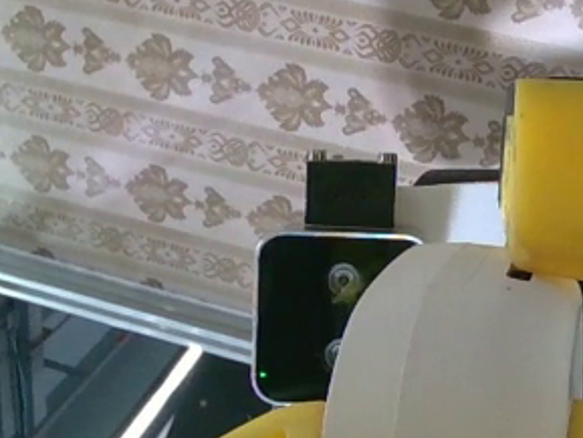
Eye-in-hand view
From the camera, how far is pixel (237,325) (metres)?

Looks like 0.895 m.

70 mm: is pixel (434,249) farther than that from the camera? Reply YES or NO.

YES

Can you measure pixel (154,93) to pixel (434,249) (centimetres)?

About 73.8 cm.

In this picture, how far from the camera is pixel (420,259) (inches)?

Maybe 3.9 in.

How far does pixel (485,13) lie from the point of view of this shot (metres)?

Close to 0.655 m.

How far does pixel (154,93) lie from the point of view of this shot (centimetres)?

81.3 cm, roughly.

